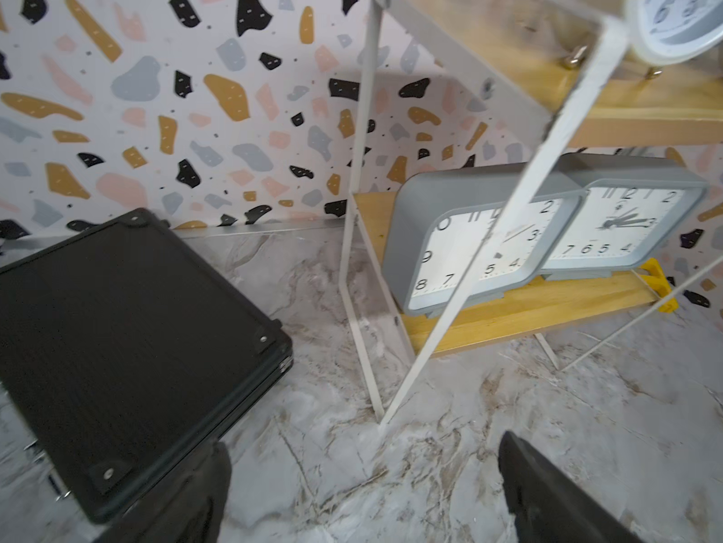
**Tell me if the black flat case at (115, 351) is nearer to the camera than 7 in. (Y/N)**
N.

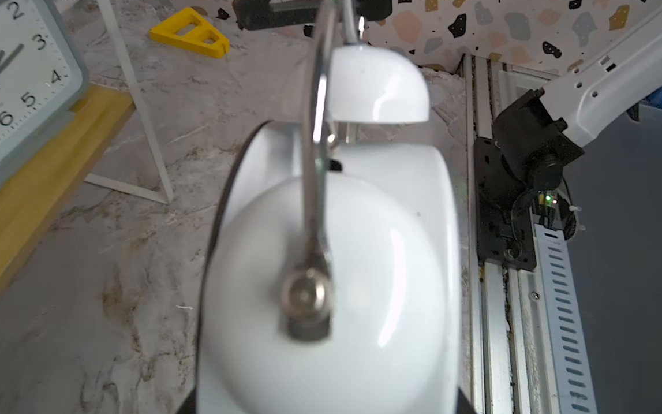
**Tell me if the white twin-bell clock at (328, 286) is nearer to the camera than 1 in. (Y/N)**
N.

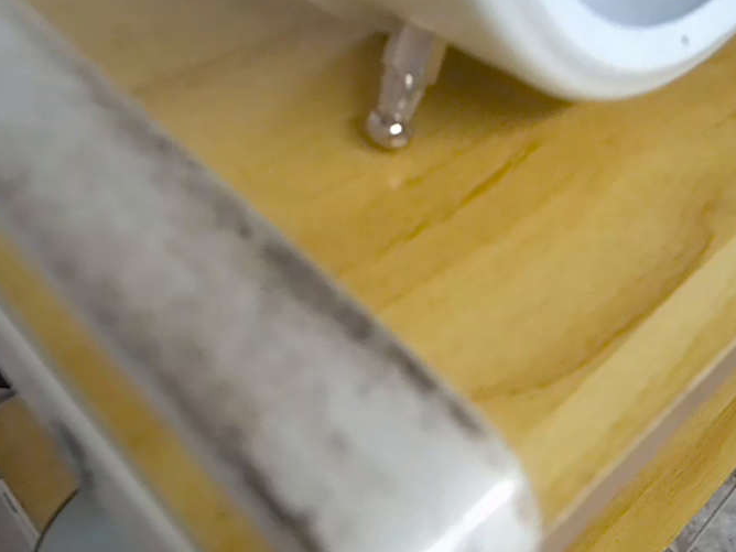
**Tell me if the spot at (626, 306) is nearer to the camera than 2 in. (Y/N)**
N.

